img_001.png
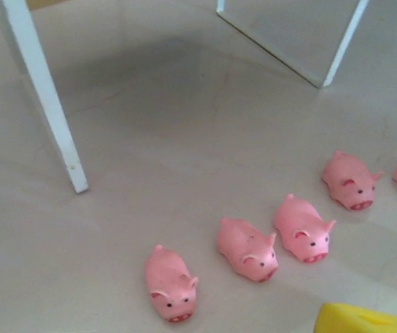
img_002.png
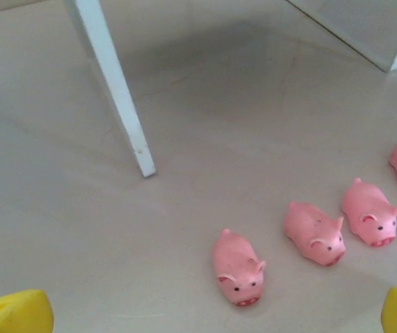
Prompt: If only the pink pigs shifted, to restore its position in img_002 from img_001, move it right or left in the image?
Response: Right

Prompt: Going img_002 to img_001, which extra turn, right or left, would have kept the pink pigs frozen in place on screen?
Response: Left

